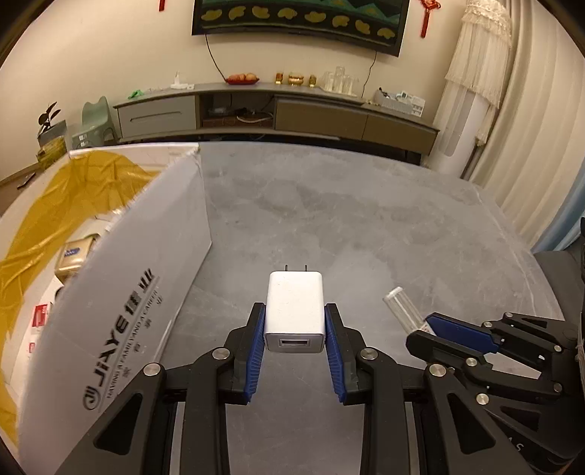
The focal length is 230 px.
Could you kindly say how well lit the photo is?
The photo is evenly and brightly lit, so the table and the objects on it are easy to see.

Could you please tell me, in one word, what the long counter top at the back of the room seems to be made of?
Stone

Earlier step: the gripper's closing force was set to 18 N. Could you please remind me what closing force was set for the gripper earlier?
The gripper's closing force was set to 18 N.

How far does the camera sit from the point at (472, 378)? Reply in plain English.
Approximately 6.9 centimetres.

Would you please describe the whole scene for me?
A grey table fills most of the view, with a large open box on the left and a small white object between two blue-tipped gripper fingers in the middle. On the right, a black robot arm with blue-tipped jaws is next to a slim white object. Behind the table are a long cabinet with small items on top, a dark decorated panel on the wall and a pale curtain that is tied back.

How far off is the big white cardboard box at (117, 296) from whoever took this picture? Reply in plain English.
About 10.4 centimetres.

